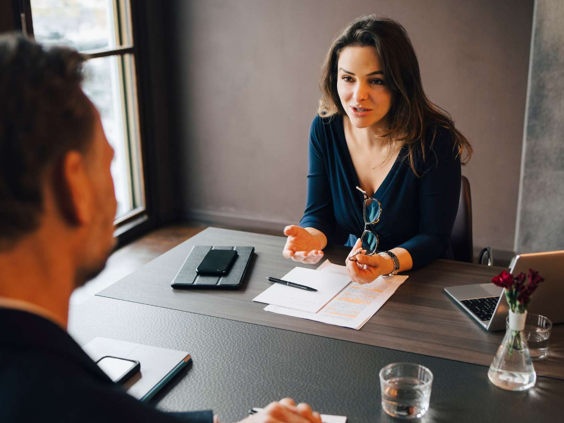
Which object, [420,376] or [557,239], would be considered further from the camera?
[557,239]

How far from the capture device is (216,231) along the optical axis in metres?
2.08

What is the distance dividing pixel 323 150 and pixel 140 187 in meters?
2.45

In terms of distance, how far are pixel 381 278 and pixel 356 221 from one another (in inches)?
20.4

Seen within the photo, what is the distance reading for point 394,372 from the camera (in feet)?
3.71

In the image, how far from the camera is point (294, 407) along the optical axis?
102 cm

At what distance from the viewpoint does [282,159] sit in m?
4.29

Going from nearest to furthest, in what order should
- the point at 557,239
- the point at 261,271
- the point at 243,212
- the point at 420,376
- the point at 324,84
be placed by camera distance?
the point at 420,376 < the point at 261,271 < the point at 324,84 < the point at 557,239 < the point at 243,212

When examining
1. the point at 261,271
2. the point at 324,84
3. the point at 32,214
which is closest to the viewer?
the point at 32,214

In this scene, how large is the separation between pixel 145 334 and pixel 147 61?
124 inches

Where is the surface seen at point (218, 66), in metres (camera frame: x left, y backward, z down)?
(0.44, -4.28, -1.01)

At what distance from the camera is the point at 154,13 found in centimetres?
418

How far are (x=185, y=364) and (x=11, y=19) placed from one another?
8.13 ft

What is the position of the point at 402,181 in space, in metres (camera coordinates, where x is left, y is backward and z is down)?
(-0.41, -2.03, -0.10)

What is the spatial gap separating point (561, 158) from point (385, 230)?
1432 mm

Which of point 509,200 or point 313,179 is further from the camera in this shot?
point 509,200

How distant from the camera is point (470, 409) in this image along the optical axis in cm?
108

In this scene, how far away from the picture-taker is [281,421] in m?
1.00

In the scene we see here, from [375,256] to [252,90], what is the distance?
111 inches

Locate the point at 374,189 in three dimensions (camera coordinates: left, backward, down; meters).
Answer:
(-0.33, -2.15, -0.08)

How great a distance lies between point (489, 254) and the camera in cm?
207

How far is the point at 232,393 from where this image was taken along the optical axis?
3.82ft

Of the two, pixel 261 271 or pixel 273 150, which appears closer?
pixel 261 271
